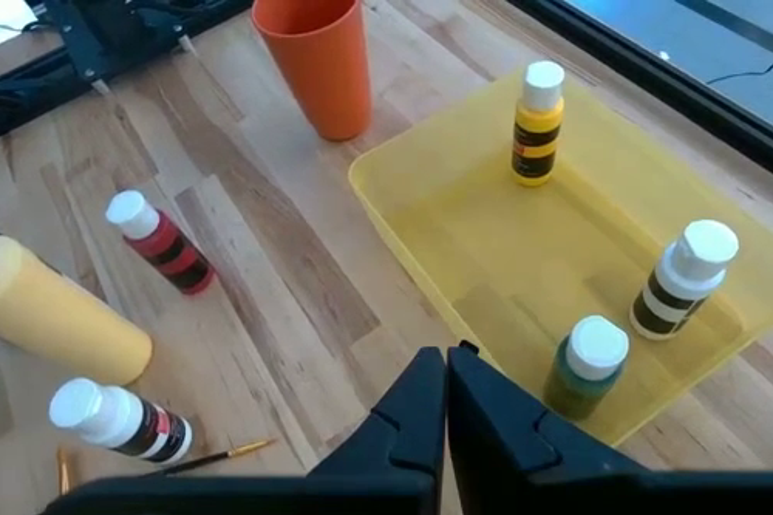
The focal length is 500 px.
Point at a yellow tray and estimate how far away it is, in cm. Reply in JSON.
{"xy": [524, 257], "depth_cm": 38.6}
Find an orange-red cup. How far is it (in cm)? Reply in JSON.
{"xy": [297, 37], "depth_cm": 36.0}
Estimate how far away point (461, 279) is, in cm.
38.5
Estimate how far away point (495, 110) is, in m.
0.407
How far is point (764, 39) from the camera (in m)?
1.636
